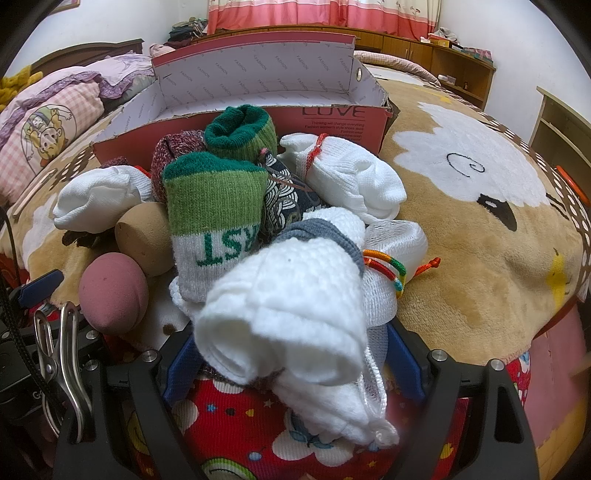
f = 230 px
<question>Please report the distance between the lens and the pink sponge at [113, 294].
Options: 6 inches | 2 inches | 3 inches | 4 inches</question>
<answer>3 inches</answer>
<question>what depth is the tan sponge at [142, 240] at
Options: 2 inches | 3 inches</question>
<answer>3 inches</answer>
<question>How far away does the white waffle-knit sock roll at [292, 307] sit from the point where this was shot?
Options: 1 inch | 2 inches | 9 inches | 4 inches</question>
<answer>2 inches</answer>
<question>which one is more distant the green-and-white sock roll at [214, 218] or the open red box at [332, 118]
Options: the green-and-white sock roll | the open red box</question>
<answer>the open red box</answer>
<question>If I'm looking through this camera, how far away is the point at [470, 196]?
Options: 2 inches | 4 inches | 6 inches</question>
<answer>6 inches</answer>
<question>Depth estimate for the point at [231, 171], please.
Options: 5 inches | 3 inches</question>
<answer>3 inches</answer>
